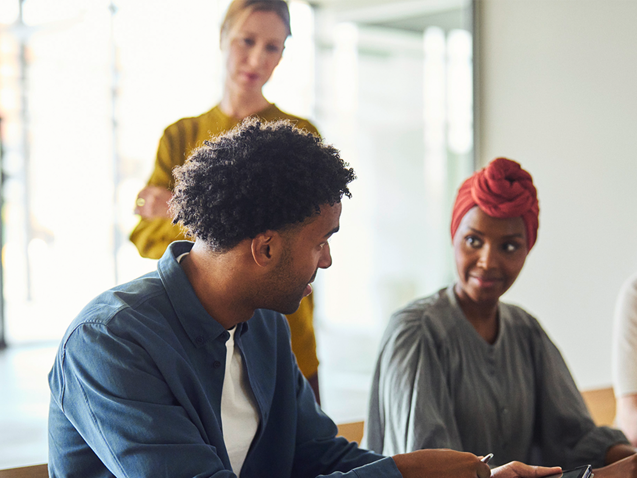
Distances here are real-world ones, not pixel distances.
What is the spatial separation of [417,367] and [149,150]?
4952 mm

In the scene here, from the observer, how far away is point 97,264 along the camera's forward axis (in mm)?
6463

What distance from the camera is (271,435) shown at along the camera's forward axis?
57.3 inches

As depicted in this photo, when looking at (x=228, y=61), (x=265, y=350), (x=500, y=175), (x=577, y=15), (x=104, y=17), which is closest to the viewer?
(x=265, y=350)

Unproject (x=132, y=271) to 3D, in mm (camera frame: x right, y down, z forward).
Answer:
(-1526, 263, 6269)

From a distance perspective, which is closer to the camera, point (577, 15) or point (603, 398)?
point (603, 398)

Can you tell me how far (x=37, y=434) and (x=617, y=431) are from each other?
4.10m

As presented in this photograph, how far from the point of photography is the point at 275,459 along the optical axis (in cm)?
144

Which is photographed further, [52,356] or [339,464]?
[52,356]

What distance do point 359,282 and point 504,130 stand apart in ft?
6.55

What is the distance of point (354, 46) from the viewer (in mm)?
6435

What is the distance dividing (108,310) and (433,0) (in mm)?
5136

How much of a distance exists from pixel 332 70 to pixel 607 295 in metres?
3.08

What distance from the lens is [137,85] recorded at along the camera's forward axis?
6067 millimetres

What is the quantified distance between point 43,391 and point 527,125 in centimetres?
418

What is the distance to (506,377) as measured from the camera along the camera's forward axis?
1.80 meters

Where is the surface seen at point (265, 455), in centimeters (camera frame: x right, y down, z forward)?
(-10, 41, 144)

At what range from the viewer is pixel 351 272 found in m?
6.46

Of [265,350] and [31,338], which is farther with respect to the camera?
[31,338]

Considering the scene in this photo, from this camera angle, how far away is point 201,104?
19.7ft

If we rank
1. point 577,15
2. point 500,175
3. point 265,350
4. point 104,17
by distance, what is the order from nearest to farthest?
point 265,350, point 500,175, point 577,15, point 104,17

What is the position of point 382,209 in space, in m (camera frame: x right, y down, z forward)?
(0.54, -0.25, 6.39)

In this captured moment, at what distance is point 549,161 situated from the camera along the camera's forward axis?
475 cm
